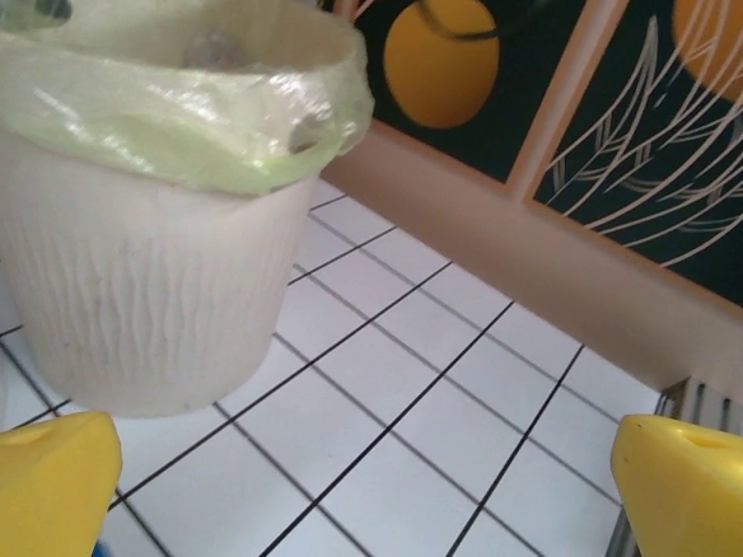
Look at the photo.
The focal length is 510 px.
Along the tool axis, the bin at pixel (145, 265) sits beyond the tool tip by 0.20 m.
The TCP must translate sideways to align with the bin at pixel (145, 265), by 0.13 m left.
